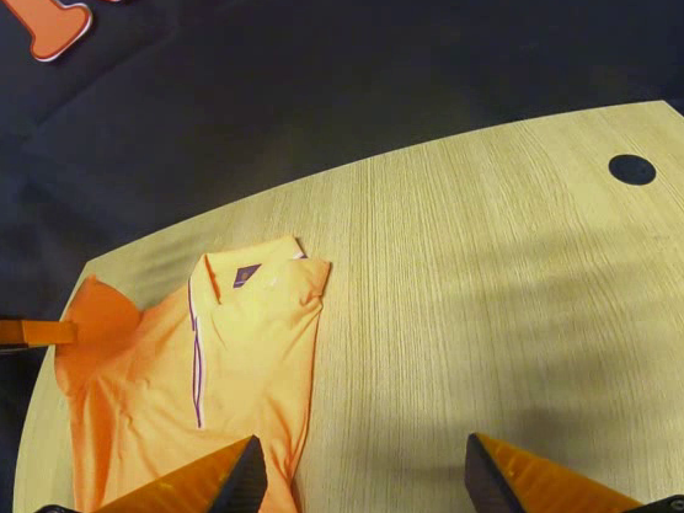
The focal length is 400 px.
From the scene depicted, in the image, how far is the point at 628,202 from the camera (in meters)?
0.320

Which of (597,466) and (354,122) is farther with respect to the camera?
(354,122)

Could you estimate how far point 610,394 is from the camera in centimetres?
22.1

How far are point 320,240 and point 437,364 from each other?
0.771 feet

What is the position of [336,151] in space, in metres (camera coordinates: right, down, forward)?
(-0.008, -0.169, 0.545)

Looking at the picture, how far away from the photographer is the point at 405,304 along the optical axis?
35.9 centimetres

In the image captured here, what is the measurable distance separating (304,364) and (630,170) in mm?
420

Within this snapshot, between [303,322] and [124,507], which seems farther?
[303,322]

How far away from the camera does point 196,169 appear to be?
22.13 inches

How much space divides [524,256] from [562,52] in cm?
30.2

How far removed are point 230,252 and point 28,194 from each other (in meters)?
0.464

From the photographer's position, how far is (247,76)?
0.425 meters

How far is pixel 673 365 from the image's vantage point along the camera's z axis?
20.7 cm

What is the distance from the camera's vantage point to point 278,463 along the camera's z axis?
11.24 inches

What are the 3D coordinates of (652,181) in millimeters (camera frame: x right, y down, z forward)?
(331, -99, 320)

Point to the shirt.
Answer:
(204, 395)

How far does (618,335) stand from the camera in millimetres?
248

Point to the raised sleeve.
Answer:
(100, 313)

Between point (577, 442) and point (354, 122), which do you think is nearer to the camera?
point (577, 442)
